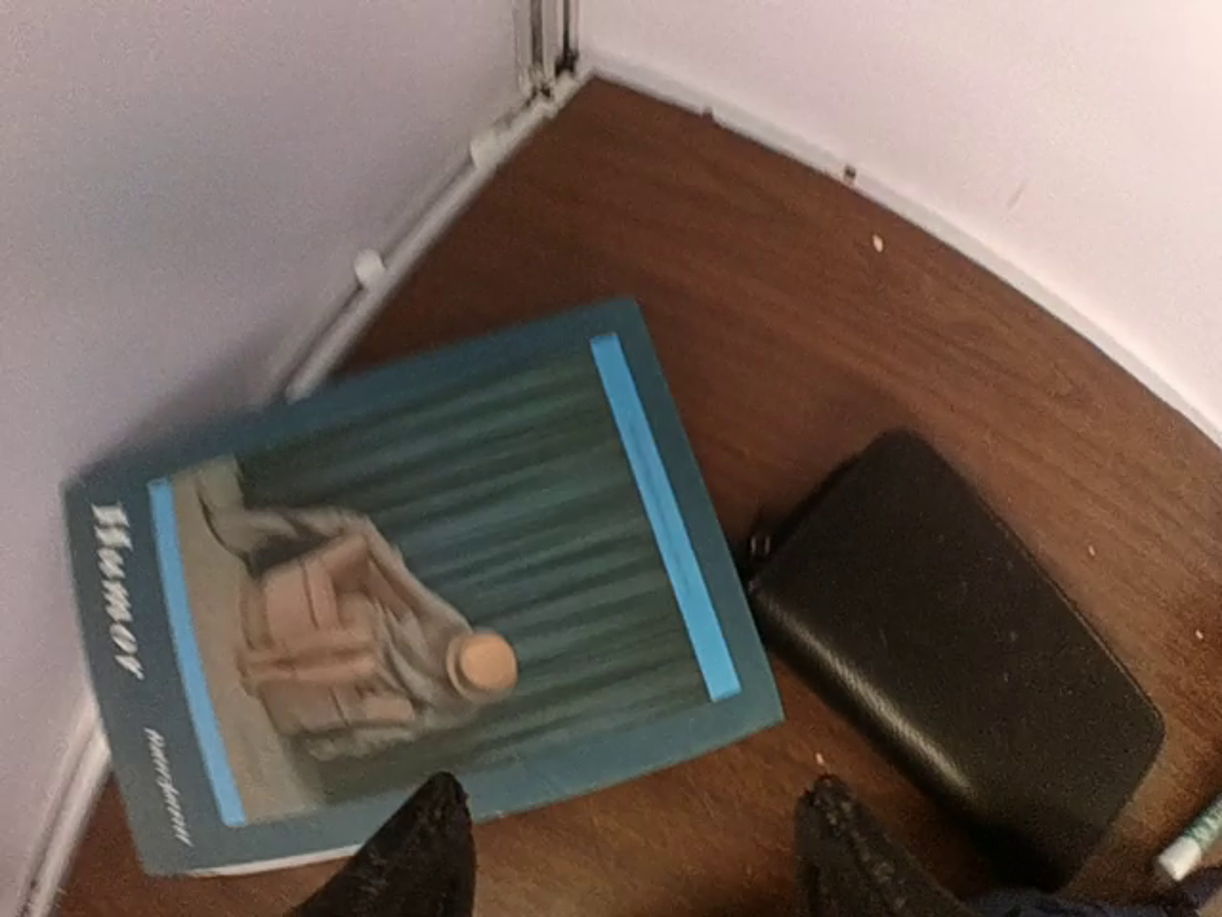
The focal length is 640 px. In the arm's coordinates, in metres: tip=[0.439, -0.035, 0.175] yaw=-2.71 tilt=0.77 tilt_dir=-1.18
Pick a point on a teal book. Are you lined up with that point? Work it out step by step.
Teal book: at (447, 562)
Spot straight below the gripper: (620, 753)
Offset right in the picture ≈ -0.062 m
Offset up in the picture ≈ 0.066 m
Picture right, in the arm's axes = (cos(yaw), sin(yaw)) = (cos(-2.71), sin(-2.71)) = (-0.908, -0.418)
Picture up, in the arm's axes = (-sin(yaw), cos(yaw)) = (0.418, -0.908)
Move = offset right × picture right + offset up × picture up = -0.062 × (-0.908, -0.418) + 0.066 × (0.418, -0.908) = (0.084, -0.034) m
Target = tip + move = (0.439, -0.035) + (0.084, -0.034) = (0.523, -0.069) m
Length of the move = √(0.084² + (-0.034)²) = 0.091 m
Lined up (within 0.02 m)? 0.091 ≥ 0.02, so no
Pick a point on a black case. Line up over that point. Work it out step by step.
Black case: at (902, 597)
Spot straight below the gripper: (620, 753)
Offset right in the picture ≈ 0.110 m
Offset up in the picture ≈ 0.055 m
Picture right, in the arm's axes = (cos(yaw), sin(yaw)) = (cos(-2.71), sin(-2.71)) = (-0.908, -0.418)
Picture up, in the arm's axes = (-sin(yaw), cos(yaw)) = (0.418, -0.908)
Move = offset right × picture right + offset up × picture up = 0.110 × (-0.908, -0.418) + 0.055 × (0.418, -0.908) = (-0.077, -0.096) m
Target = tip + move = (0.439, -0.035) + (-0.077, -0.096) = (0.362, -0.131) m
Length of the move = √((-0.077)² + (-0.096)²) = 0.123 m
Lined up before moving (within 0.02 m)? 0.123 ≥ 0.02, so no
